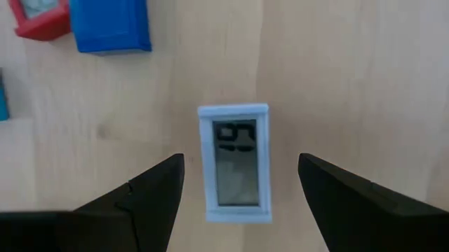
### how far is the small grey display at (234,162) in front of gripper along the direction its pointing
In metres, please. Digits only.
0.011

